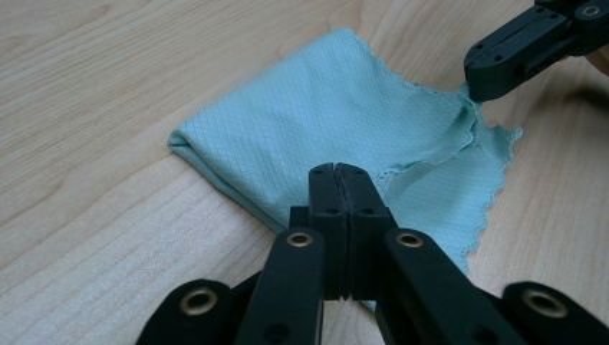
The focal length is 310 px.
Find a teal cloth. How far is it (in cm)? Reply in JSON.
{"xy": [328, 109], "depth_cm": 16.5}
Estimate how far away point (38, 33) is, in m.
0.17
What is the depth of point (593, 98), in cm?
22.0
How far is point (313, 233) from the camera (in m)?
0.07
